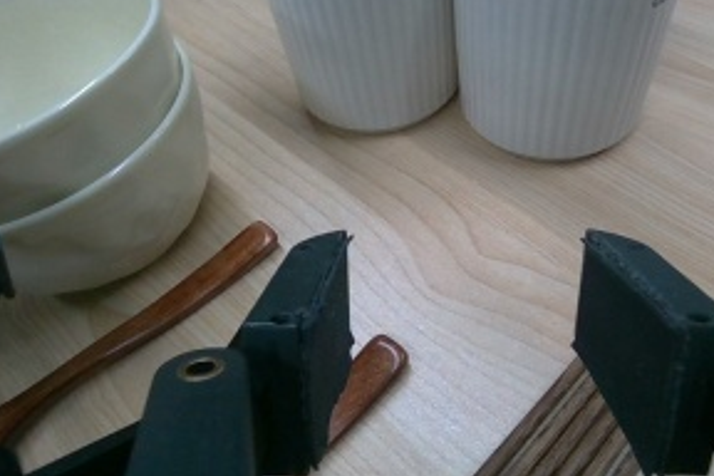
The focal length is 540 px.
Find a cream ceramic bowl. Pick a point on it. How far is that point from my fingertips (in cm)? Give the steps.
Where the fingertips would meet: pixel (462, 269), depth ≈ 11.2 cm
Cream ceramic bowl: pixel (97, 234), depth ≈ 18.1 cm
Forward = object depth - fingertip depth = 18.1 - 11.2 = 6.9 cm
Right of the fingertips ≈ -11.7 cm
Down from the fingertips ≈ -0.8 cm
Total distance = sqrt(forward^2 + right^2 + down^2) = sqrt(6.9^2 + (-11.7)^2 + (-0.8)^2) = 13.6 cm
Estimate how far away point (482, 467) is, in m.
0.16
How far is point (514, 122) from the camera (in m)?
0.23
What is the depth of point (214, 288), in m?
0.21
